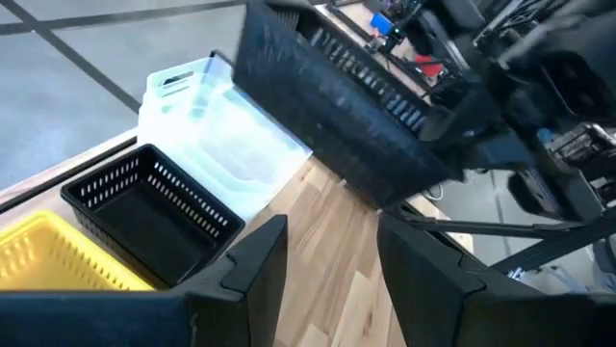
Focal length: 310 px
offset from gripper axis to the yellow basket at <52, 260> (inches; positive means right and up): [-10.5, -5.0]
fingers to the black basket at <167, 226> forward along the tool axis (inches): 10.9
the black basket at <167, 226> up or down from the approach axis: down
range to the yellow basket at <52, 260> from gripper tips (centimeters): 33.5
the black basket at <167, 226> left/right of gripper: left
